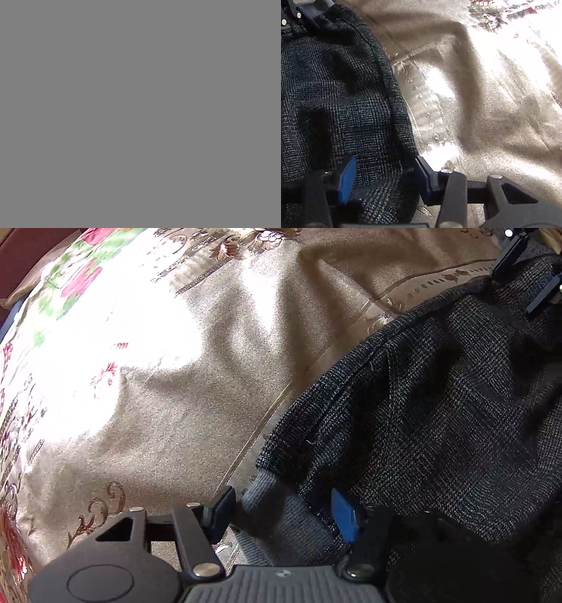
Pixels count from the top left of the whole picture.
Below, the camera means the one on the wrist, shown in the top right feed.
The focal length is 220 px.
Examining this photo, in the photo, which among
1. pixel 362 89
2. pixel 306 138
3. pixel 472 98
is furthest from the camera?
pixel 472 98

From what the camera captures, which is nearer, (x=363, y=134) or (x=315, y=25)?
(x=363, y=134)

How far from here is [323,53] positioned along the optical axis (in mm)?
217

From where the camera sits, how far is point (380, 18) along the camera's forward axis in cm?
25.2

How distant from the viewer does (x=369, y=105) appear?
17.2cm

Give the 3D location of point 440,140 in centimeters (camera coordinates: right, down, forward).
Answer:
(1.6, 2.3, 19.6)

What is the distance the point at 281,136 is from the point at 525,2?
35.7 centimetres

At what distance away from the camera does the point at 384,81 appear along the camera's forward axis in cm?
19.5

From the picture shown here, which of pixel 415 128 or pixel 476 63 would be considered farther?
pixel 476 63

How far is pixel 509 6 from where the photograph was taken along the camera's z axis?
28.2cm

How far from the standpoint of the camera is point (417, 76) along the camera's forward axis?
0.217 metres

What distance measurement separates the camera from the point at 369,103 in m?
0.174

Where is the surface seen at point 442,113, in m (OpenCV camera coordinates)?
(0.020, -0.001, 0.206)

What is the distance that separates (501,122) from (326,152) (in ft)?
0.520

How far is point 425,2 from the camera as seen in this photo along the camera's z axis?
0.268 m

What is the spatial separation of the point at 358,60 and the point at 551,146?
212 millimetres

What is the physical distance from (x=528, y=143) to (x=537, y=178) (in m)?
0.036

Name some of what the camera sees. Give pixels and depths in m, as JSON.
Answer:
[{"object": "gold bedspread", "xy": [492, 71], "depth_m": 0.228}]
